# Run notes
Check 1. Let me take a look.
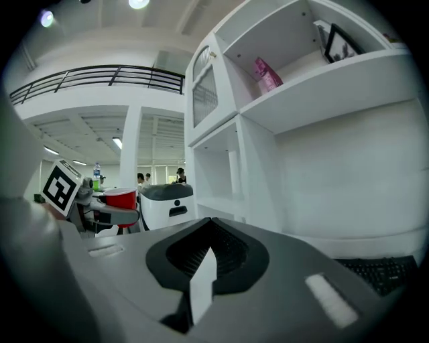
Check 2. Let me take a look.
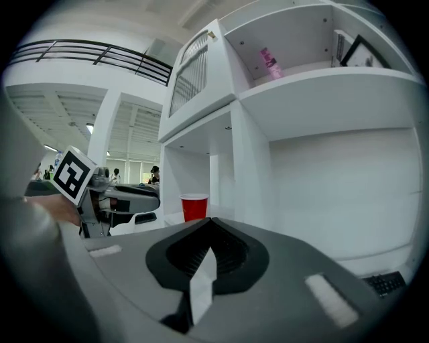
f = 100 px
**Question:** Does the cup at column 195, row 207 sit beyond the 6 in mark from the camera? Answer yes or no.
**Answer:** Yes

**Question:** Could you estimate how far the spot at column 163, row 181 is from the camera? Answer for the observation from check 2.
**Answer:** ~11.8 in

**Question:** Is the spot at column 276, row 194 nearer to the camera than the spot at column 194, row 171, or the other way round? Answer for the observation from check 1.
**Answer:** The spot at column 276, row 194

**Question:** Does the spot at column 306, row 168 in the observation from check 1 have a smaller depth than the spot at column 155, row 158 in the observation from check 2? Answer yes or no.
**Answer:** Yes

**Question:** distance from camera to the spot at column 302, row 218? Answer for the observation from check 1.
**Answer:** ~12.3 in

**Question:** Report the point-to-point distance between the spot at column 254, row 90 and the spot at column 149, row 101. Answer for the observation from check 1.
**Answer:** ~71.1 in

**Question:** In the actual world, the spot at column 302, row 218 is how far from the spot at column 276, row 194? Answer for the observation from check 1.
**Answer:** ~7.1 in

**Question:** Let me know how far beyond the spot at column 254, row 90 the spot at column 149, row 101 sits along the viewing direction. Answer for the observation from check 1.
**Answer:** ~39.7 in

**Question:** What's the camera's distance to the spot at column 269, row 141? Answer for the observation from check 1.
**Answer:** ~12.6 in

